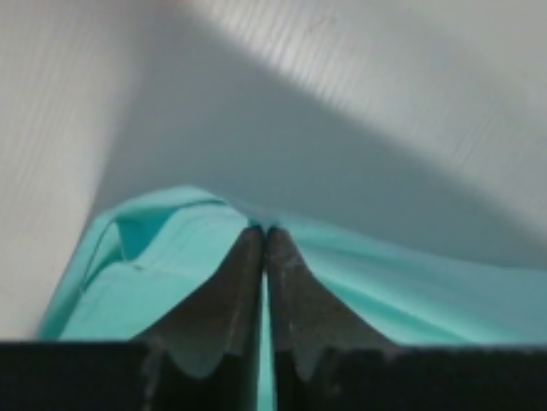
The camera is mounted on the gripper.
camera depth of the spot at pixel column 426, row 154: 35 cm
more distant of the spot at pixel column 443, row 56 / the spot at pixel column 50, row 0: The spot at pixel column 443, row 56
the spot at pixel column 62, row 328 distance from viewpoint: 34 cm
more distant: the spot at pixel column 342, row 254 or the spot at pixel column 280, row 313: The spot at pixel column 342, row 254
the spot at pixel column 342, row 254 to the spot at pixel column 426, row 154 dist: 8 cm
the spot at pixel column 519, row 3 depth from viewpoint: 32 cm
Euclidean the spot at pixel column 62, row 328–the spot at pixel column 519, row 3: 33 cm
